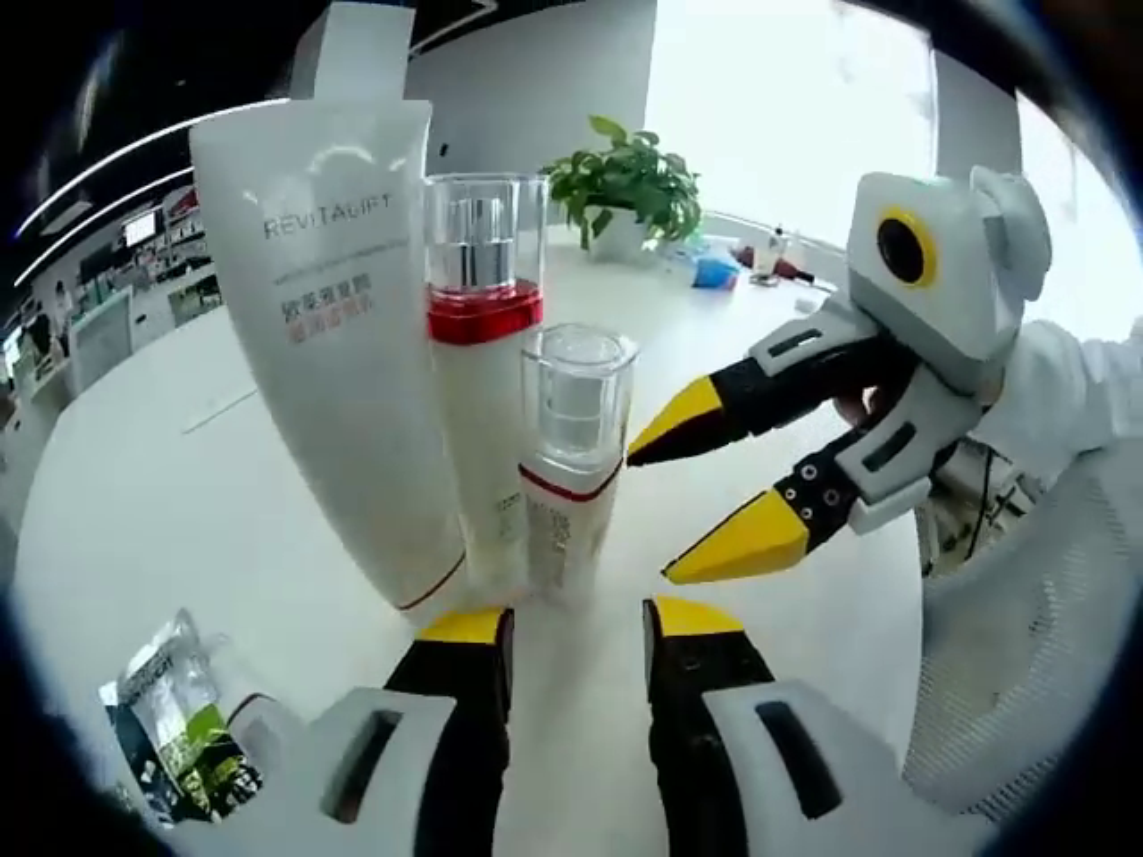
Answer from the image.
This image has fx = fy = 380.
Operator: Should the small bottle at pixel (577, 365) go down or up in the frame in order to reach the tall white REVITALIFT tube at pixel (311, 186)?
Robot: Up.
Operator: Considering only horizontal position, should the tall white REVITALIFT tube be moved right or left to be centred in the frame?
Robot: Right.
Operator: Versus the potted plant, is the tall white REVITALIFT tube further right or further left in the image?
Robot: Left.
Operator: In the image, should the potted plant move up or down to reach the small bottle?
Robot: Down.
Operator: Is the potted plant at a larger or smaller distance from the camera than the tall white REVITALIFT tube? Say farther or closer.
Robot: Farther.
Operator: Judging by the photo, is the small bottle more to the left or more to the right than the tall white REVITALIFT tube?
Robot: Right.
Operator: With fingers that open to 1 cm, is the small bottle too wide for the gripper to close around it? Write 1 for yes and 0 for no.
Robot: 1
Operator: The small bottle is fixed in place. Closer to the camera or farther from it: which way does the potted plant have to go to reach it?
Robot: Closer.
